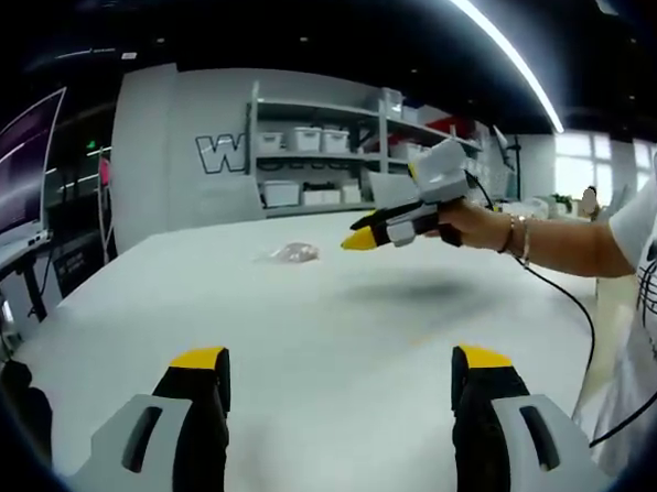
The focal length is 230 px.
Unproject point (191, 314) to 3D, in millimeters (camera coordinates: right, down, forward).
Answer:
(-177, 87, 254)

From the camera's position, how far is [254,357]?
186 millimetres

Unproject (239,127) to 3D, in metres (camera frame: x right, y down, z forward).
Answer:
(-1.223, -1.615, 2.729)

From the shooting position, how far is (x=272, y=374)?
6.50 inches

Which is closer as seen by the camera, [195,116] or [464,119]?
[195,116]

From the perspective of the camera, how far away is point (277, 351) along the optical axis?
0.641ft

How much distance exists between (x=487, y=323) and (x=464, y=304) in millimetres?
51

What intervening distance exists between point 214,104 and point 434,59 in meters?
3.231

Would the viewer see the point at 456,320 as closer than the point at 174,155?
Yes

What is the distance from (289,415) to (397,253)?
421mm

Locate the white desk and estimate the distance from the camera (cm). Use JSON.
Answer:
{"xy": [312, 337], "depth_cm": 21.8}

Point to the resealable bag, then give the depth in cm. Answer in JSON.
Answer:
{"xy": [290, 252], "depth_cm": 47.0}

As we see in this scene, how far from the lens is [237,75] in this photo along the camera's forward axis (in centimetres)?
246.3

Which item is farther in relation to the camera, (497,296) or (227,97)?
(227,97)

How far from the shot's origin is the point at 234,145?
108.84 inches

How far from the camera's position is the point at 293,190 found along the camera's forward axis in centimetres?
286.0

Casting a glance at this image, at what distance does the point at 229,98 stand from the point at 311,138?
4.630ft

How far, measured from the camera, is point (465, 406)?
0.200ft

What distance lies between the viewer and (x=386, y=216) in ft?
1.070
